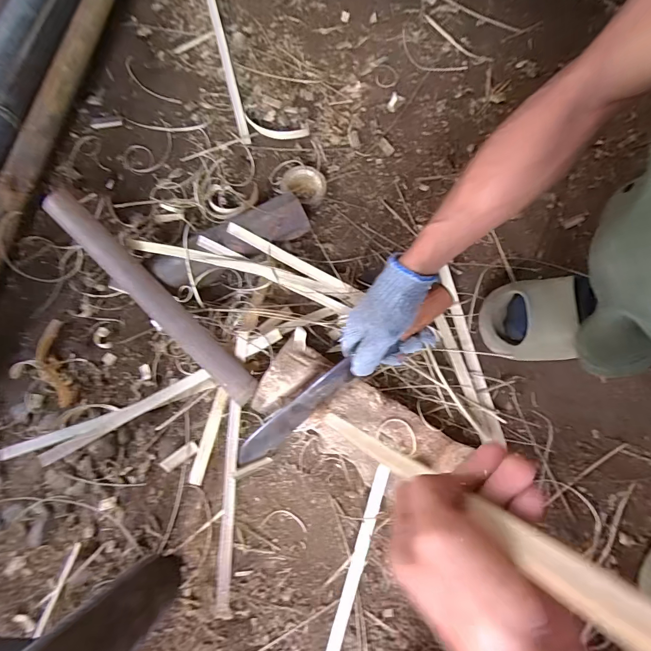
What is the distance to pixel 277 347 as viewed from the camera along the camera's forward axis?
0.54m

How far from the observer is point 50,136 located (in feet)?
1.90

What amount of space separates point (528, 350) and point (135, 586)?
0.54 m

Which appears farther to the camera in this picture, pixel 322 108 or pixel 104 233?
pixel 322 108

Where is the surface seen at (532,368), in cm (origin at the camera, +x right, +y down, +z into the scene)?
(28.8, 6.0, 50.3)

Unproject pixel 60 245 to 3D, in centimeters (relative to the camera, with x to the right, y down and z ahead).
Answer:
(-44.1, -13.4, 60.2)

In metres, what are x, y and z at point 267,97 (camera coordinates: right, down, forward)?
(-0.104, -0.408, 0.647)

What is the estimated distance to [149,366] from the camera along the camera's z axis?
534 millimetres

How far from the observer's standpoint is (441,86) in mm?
641

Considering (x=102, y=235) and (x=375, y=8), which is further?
(x=375, y=8)

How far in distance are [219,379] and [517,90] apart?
0.69 meters

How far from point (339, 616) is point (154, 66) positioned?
0.94m

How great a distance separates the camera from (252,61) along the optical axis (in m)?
0.67

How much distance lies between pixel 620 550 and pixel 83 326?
79.6 centimetres

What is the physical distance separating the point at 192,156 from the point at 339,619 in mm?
720

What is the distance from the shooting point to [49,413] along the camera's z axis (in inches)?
20.48

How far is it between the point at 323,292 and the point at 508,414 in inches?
12.03

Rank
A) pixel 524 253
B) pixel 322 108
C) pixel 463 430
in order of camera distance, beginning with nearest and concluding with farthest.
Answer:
pixel 463 430 → pixel 524 253 → pixel 322 108

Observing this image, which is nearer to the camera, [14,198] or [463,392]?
[463,392]

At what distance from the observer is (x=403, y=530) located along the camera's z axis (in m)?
0.21

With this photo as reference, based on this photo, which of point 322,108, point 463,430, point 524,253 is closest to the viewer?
point 463,430

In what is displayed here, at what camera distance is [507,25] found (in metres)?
0.66

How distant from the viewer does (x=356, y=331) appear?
1.434 feet
